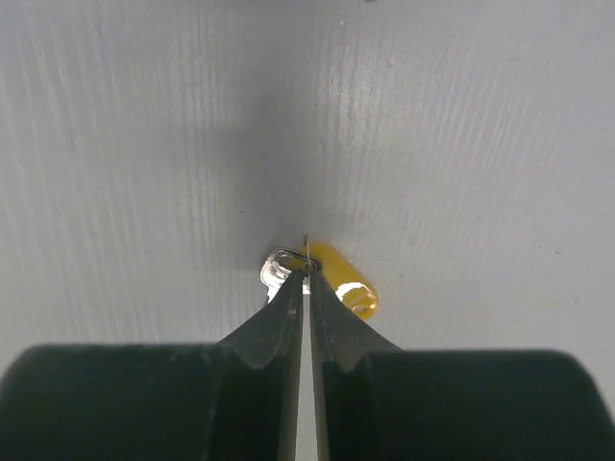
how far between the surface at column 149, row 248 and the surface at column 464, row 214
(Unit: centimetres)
13.5 cm
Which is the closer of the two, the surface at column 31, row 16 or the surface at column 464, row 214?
the surface at column 31, row 16
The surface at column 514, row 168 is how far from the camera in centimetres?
15.6 cm
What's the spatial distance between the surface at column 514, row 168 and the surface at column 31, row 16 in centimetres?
18.2 cm
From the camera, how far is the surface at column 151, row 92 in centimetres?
12.9 cm
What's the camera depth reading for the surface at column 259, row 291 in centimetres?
16.9 cm
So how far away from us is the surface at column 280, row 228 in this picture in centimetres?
15.7 cm
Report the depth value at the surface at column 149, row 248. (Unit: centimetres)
15.4 cm
